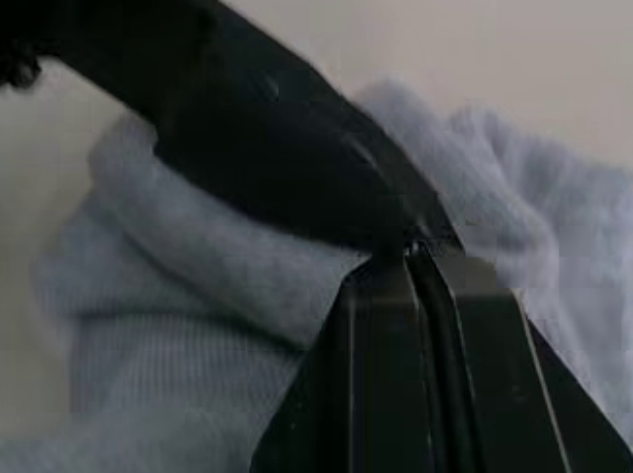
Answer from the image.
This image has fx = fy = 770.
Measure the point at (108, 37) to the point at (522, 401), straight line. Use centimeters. 8.6 cm
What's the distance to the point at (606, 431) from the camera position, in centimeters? 6.4 cm
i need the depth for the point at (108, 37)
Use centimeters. 11.8 cm
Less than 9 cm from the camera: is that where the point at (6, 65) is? No
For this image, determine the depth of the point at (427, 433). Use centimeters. 6.2 cm
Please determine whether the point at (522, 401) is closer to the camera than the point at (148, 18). Yes
